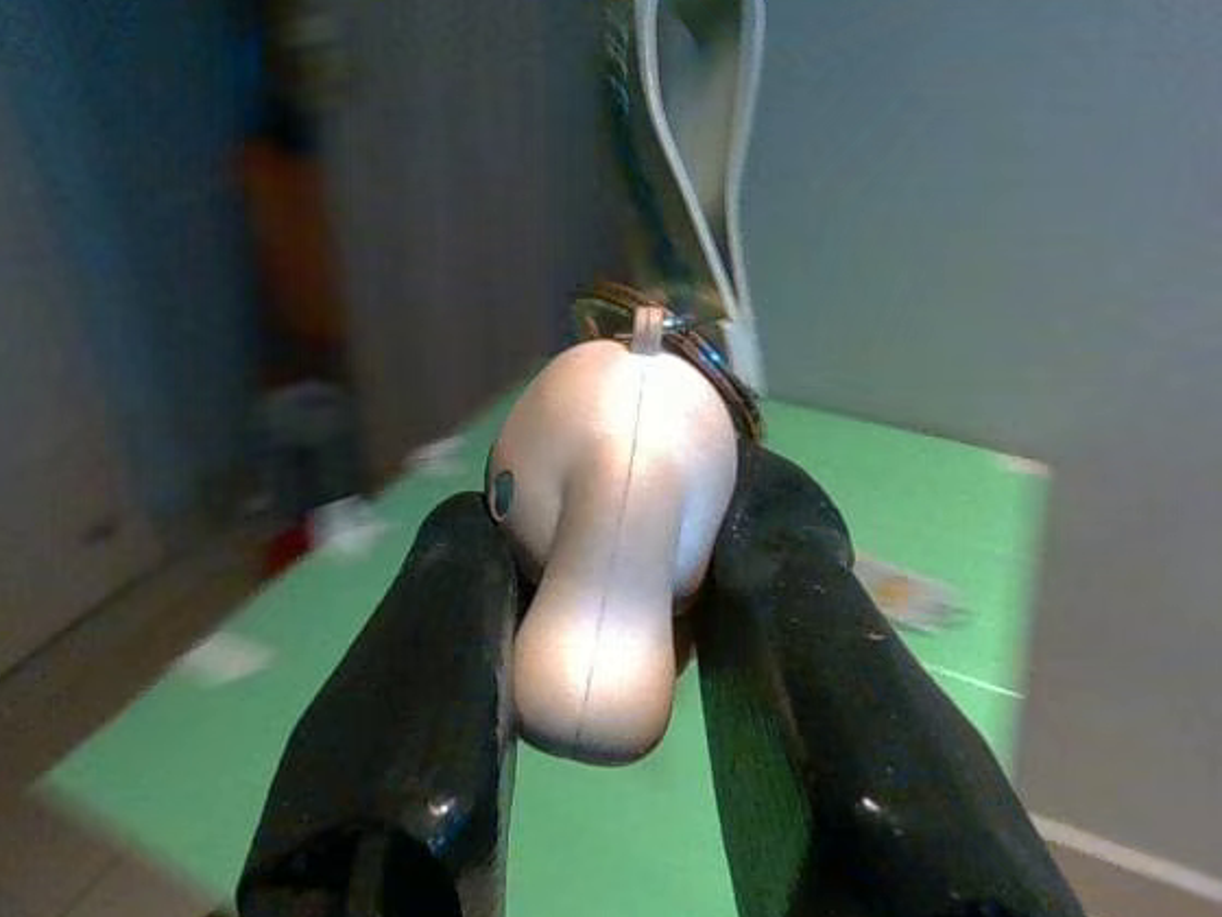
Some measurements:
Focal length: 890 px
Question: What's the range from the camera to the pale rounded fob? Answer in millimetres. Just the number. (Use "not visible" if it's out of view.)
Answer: 76

